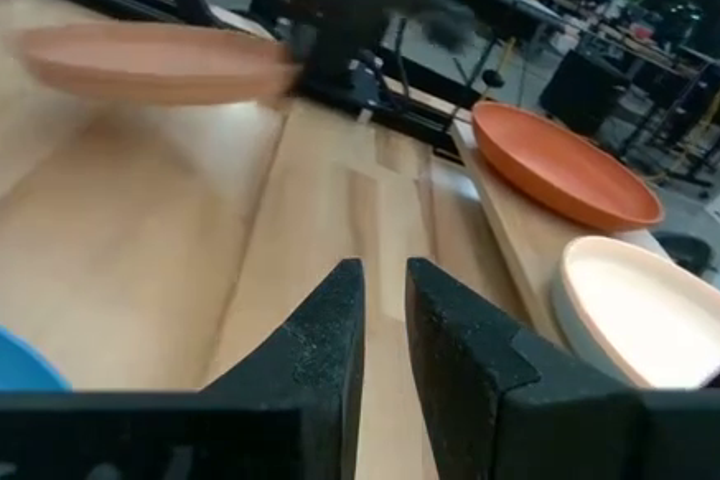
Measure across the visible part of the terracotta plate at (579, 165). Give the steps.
Physical span ≈ 18.9 cm
Opposite edges: (474, 118), (652, 225)
Span in the image = √((652 - 474)² + (225 - 118)²) = 208 px
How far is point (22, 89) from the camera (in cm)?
38.7
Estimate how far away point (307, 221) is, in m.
0.393
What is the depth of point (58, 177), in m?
0.328
